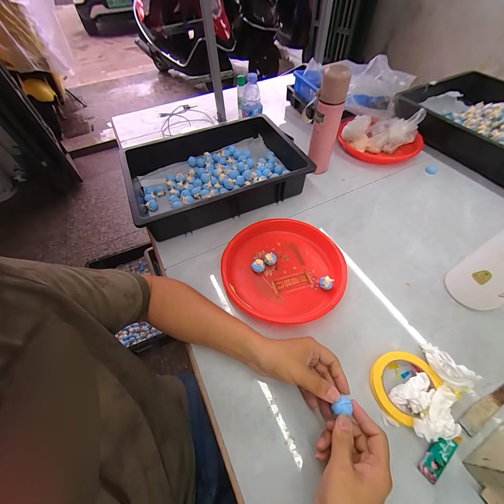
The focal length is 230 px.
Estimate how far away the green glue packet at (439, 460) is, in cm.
33.6
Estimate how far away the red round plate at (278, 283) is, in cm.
51.1
